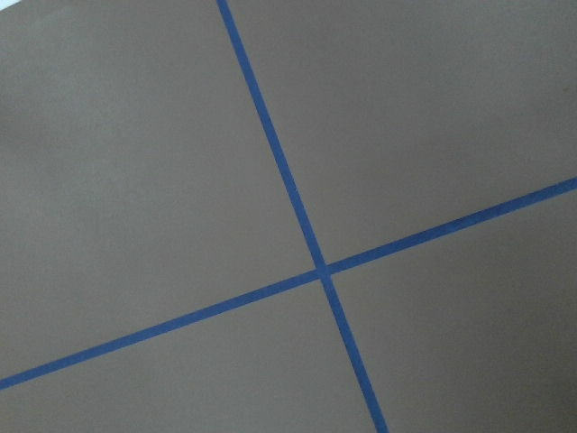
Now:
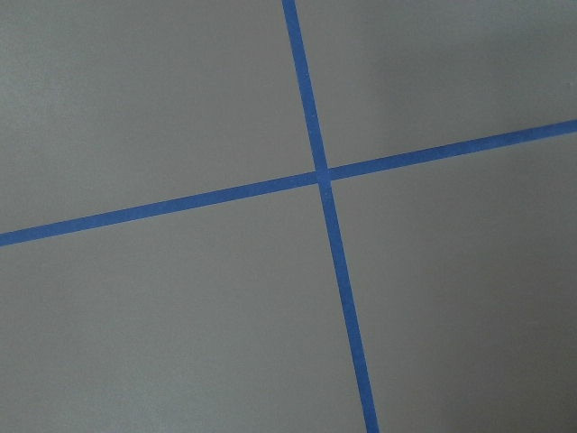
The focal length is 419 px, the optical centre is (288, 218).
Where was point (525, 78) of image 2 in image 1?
[488, 160]
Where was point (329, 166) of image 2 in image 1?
[327, 262]
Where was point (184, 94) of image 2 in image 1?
[199, 220]
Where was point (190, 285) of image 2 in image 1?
[224, 382]
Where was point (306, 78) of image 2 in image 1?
[296, 191]
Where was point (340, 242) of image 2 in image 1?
[347, 328]
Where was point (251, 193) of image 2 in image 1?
[264, 295]
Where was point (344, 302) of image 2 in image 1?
[359, 383]
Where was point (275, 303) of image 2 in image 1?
[298, 390]
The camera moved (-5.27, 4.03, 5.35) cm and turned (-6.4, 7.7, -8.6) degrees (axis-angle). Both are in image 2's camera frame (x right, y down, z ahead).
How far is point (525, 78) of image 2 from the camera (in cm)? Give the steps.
In image 1: (488, 160)
Lens distortion: small
Without the rotation = (488, 160) rotated by (6.4, -7.7, 8.6) degrees = (435, 142)
Shift in x = 435 - 525 = -90 px
Pixels from centre = 435 - 288 = 147 px
Depth = (focal length * move right - pixels from centre * move ahead) / shift = (419 * (-5.27) - 147 * 5.35) / (-90) = (-2208.13 - 786.45) / (-90) = -2994.58 / (-90) = 33.3 cm
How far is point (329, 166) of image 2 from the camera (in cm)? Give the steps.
In image 1: (327, 262)
Lens distortion: small
Without the rotation = (327, 262) rotated by (6.4, -7.7, 8.6) degrees = (267, 216)
Shift in x = 267 - 329 = -62 px
Pixels from centre = 267 - 288 = -21 px
Depth = (focal length * move right - pixels from centre * move ahead) / shift = (419 * (-5.27) - (-21) * 5.35) / (-62) = (-2208.13 - (-112.35)) / (-62) = -2095.78 / (-62) = 33.8 cm
